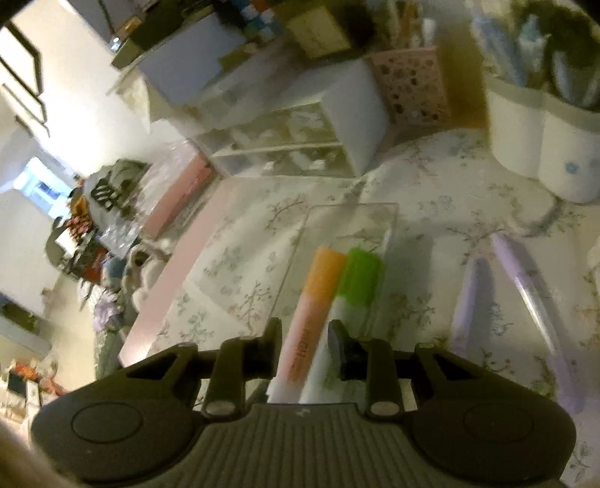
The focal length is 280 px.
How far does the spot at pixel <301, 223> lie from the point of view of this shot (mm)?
About 272mm.

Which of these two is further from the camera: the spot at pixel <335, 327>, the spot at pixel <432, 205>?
The spot at pixel <432, 205>.

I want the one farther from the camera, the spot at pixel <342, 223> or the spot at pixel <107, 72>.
The spot at pixel <107, 72>.

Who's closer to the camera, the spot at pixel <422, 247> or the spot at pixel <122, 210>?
The spot at pixel <422, 247>.

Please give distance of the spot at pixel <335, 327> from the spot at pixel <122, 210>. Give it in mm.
About 645mm.

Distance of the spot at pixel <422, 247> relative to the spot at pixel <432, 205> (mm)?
About 43mm.

